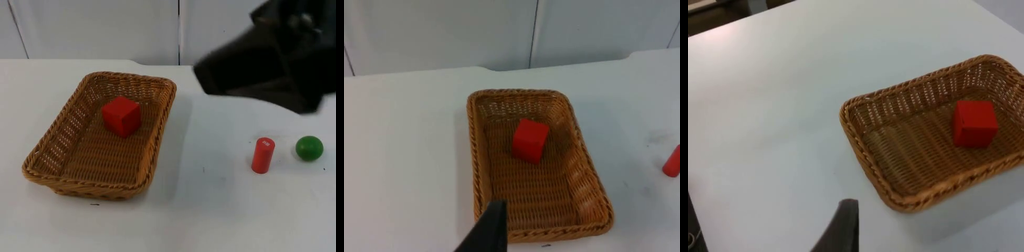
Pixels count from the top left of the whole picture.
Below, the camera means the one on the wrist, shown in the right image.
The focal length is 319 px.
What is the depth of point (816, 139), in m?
0.511
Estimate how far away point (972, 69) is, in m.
0.519
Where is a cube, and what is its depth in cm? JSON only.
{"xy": [974, 123], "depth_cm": 44.2}
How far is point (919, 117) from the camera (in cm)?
51.7
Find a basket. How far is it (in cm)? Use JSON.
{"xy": [861, 152], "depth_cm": 42.6}
